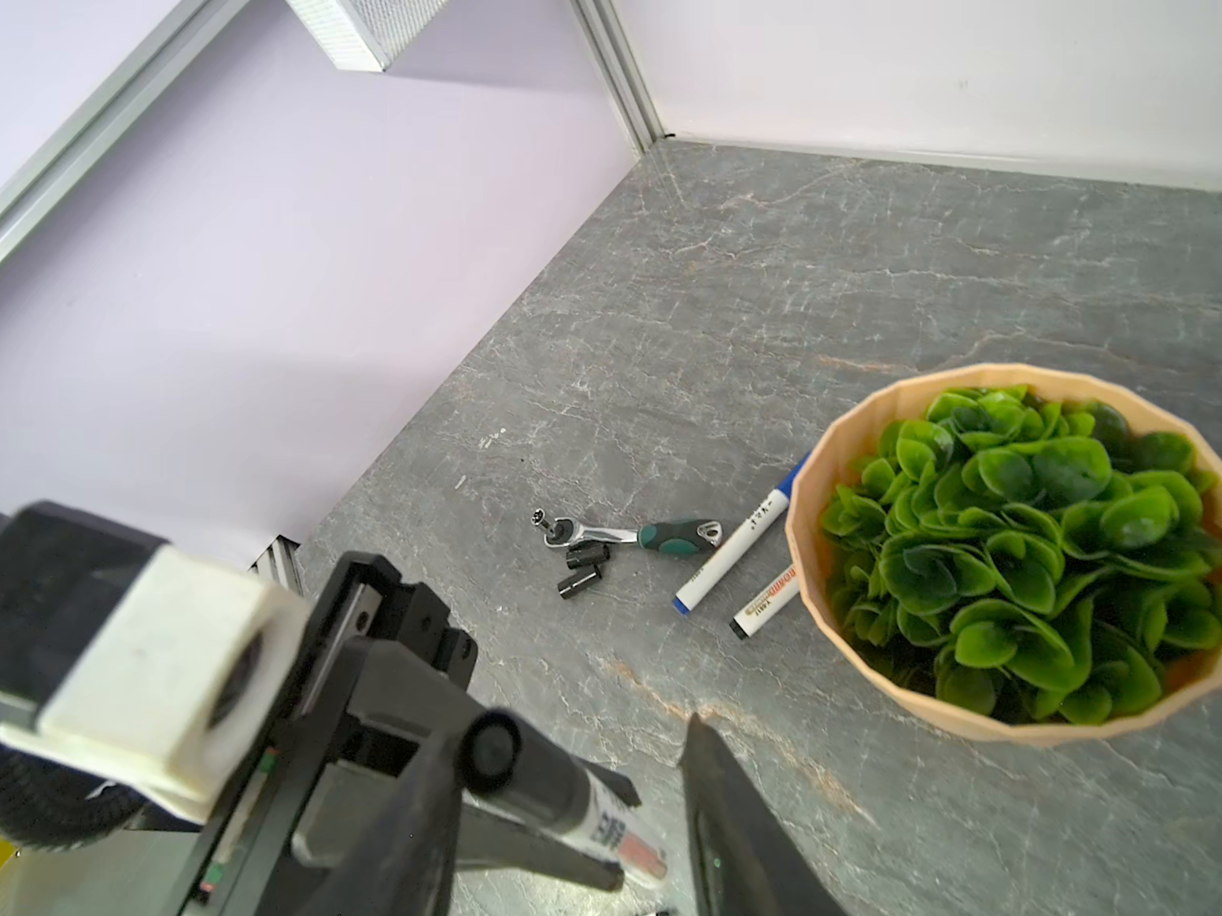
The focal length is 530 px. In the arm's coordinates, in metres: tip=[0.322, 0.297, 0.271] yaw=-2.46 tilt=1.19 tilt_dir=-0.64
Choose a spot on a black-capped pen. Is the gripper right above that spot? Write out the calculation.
Black-capped pen: pixel (764, 608)
Spot straight below the gripper: (825, 839)
Error right in the picture ≈ -0.002 m
Error up in the picture ≈ 0.111 m
Picture right, in the arm's axes = (cos(yaw), sin(yaw)) = (cos(-2.46), sin(-2.46)) = (-0.777, -0.630)
Picture up, in the arm's axes = (-sin(yaw), cos(yaw)) = (0.630, -0.777)
Move = error right × picture right + error up × picture up = -0.002 × (-0.777, -0.630) + 0.111 × (0.630, -0.777) = (0.071, -0.085) m
Target = tip + move = (0.322, 0.297) + (0.071, -0.085) = (0.393, 0.212) m
Distance to move = √(0.071² + (-0.085)²) = 0.111 m
Lined up (within 0.02 m)? 0.111 ≥ 0.02, so no
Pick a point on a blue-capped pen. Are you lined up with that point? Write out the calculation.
Blue-capped pen: pixel (730, 548)
Spot straight below the gripper: (825, 839)
Error right in the picture ≈ -0.015 m
Error up in the picture ≈ 0.154 m
Picture right, in the arm's axes = (cos(yaw), sin(yaw)) = (cos(-2.46), sin(-2.46)) = (-0.777, -0.630)
Picture up, in the arm's axes = (-sin(yaw), cos(yaw)) = (0.630, -0.777)
Move = error right × picture right + error up × picture up = -0.015 × (-0.777, -0.630) + 0.154 × (0.630, -0.777) = (0.109, -0.110) m
Target = tip + move = (0.322, 0.297) + (0.109, -0.110) = (0.431, 0.187) m
Distance to move = √(0.109² + (-0.110)²) = 0.155 m
Lined up (within 0.02 m)? 0.155 ≥ 0.02, so no
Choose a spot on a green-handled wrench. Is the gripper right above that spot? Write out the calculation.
Green-handled wrench: pixel (624, 536)
Spot straight below the gripper: (825, 839)
Error right in the picture ≈ -0.096 m
Error up in the picture ≈ 0.189 m
Picture right, in the arm's axes = (cos(yaw), sin(yaw)) = (cos(-2.46), sin(-2.46)) = (-0.777, -0.630)
Picture up, in the arm's axes = (-sin(yaw), cos(yaw)) = (0.630, -0.777)
Move = error right × picture right + error up × picture up = -0.096 × (-0.777, -0.630) + 0.189 × (0.630, -0.777) = (0.194, -0.086) m
Target = tip + move = (0.322, 0.297) + (0.194, -0.086) = (0.516, 0.211) m
Distance to move = √(0.194² + (-0.086)²) = 0.212 m
Lined up (within 0.02 m)? 0.212 ≥ 0.02, so no
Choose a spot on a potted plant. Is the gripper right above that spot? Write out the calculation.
Potted plant: pixel (1025, 548)
Spot straight below the gripper: (825, 839)
Error right in the picture ≈ 0.107 m
Error up in the picture ≈ 0.069 m
Picture right, in the arm's axes = (cos(yaw), sin(yaw)) = (cos(-2.46), sin(-2.46)) = (-0.777, -0.630)
Picture up, in the arm's axes = (-sin(yaw), cos(yaw)) = (0.630, -0.777)
Move = error right × picture right + error up × picture up = 0.107 × (-0.777, -0.630) + 0.069 × (0.630, -0.777) = (-0.040, -0.121) m
Target = tip + move = (0.322, 0.297) + (-0.040, -0.121) = (0.282, 0.176) m
Distance to move = √((-0.040)² + (-0.121)²) = 0.127 m
Lined up (within 0.02 m)? 0.127 ≥ 0.02, so no
